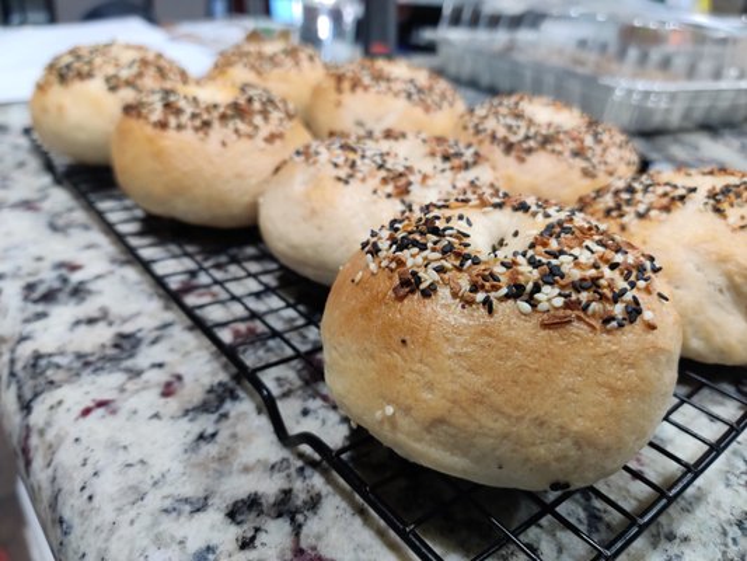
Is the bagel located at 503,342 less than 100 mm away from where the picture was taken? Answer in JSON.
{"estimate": false}
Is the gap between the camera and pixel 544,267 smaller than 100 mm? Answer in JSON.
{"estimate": false}
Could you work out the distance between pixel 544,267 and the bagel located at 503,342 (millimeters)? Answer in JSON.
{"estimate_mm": 28}
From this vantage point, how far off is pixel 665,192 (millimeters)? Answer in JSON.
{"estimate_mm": 337}
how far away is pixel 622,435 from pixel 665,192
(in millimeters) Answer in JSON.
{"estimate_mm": 121}
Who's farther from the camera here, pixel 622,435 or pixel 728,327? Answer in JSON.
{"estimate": "pixel 728,327"}
